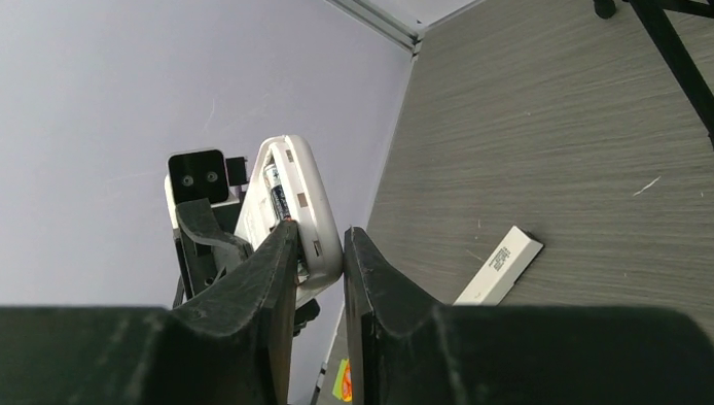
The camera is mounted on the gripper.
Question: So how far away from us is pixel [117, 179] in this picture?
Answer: 627mm

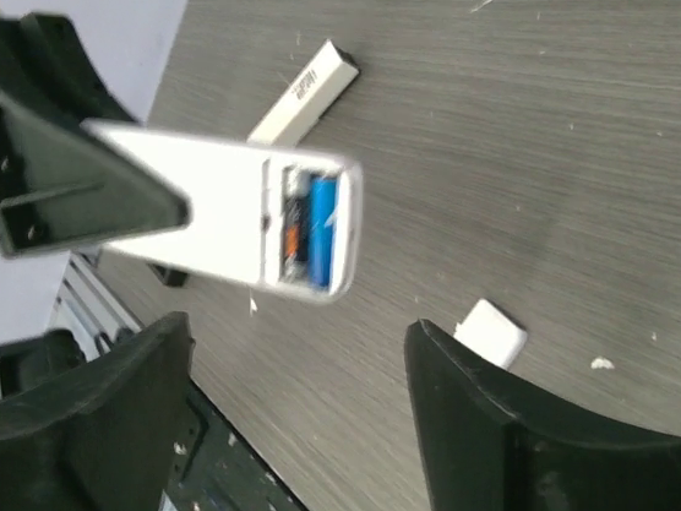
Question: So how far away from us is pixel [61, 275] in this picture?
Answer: 747mm

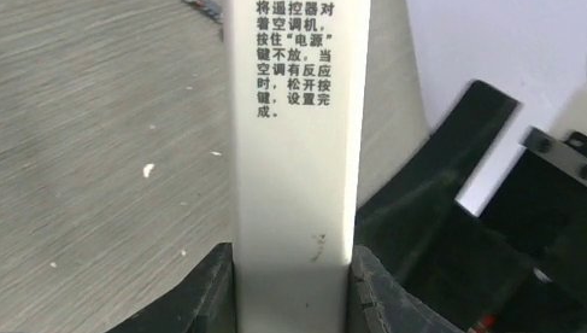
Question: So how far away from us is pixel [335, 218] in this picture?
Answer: 117mm

